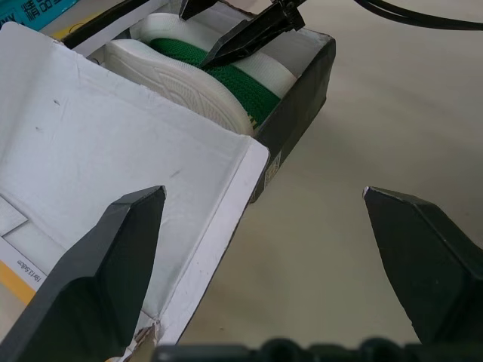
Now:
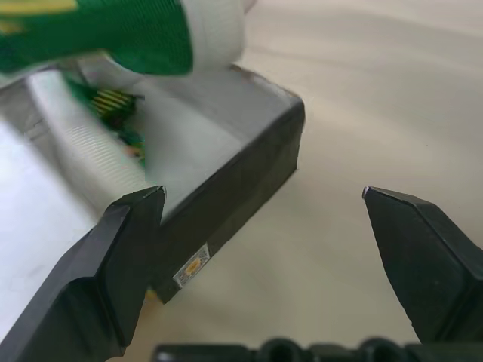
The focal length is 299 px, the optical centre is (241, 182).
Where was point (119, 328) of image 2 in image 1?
on the gripper
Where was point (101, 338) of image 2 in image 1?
on the gripper
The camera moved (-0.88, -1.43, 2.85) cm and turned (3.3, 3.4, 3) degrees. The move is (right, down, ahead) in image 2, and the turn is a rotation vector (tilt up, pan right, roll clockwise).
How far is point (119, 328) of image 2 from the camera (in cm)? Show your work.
In image 1: it moves with the camera, so can't triangulate
Depth by eye ≈ 6.8 cm
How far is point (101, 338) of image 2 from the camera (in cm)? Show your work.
In image 1: it moves with the camera, so can't triangulate
Depth by eye ≈ 6.6 cm
